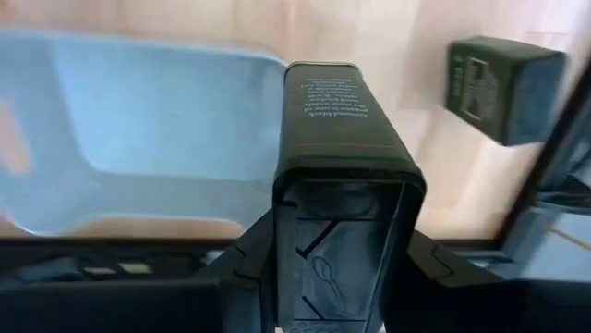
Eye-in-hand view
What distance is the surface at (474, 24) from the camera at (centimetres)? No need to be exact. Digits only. 23
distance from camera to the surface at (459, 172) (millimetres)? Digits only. 303
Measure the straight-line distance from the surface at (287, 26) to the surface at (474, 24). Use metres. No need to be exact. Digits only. 0.15
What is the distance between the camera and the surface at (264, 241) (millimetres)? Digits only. 77
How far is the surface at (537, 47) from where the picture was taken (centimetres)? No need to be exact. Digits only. 18
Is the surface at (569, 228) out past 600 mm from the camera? no
